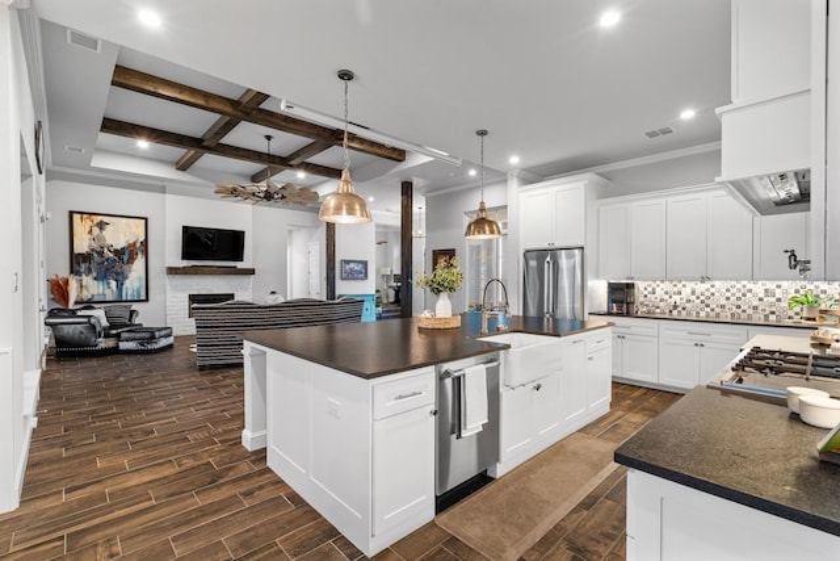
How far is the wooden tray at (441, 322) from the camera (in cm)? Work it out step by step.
Edge pixels: (416, 322), (461, 322)
Actual size: about 36.7 cm
Size in the image = 461 - 416 = 45 px
Focal length: about 400 px
Depth = focal length * actual size / size in the image = 400 * 36.7 / 45 = 326.2 cm
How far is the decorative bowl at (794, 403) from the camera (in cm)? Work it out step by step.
Edge pixels: (785, 395), (828, 395)
Actual size: about 13.9 cm
Size in the image = 828 - 785 = 43 px
Depth = focal length * actual size / size in the image = 400 * 13.9 / 43 = 129.3 cm
